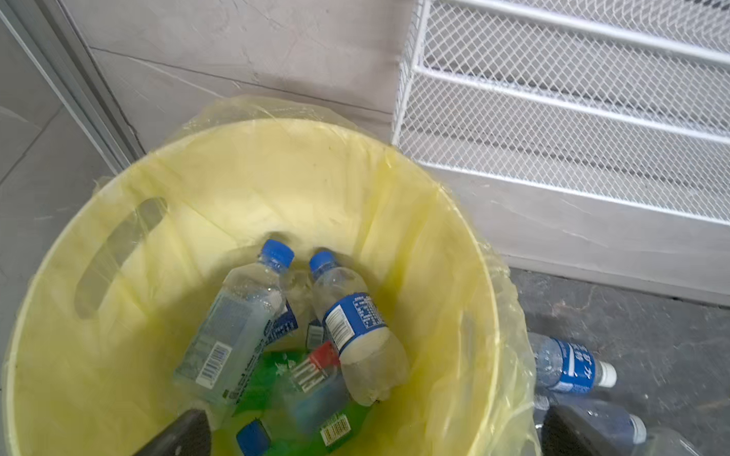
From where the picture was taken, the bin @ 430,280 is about two hundred ninety-two millimetres away.
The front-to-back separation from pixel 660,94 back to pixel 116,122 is one hundred thirty-four millimetres.
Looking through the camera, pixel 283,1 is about three hundred thirteen millimetres away.
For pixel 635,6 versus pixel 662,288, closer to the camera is pixel 635,6.
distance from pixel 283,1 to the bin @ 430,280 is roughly two hundred sixty-five millimetres
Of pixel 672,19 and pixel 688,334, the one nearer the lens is pixel 672,19.
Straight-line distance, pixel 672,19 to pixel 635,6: thirty-three millimetres.
